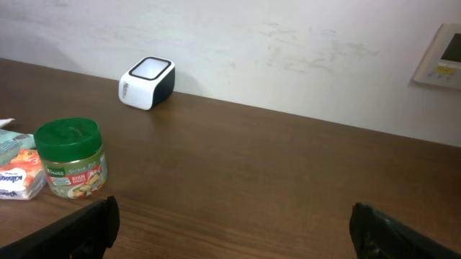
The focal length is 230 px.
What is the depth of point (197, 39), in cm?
57.7
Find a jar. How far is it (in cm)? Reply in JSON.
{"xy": [68, 137], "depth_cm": 26.7}
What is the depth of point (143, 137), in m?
0.43
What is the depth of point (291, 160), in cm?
43.8
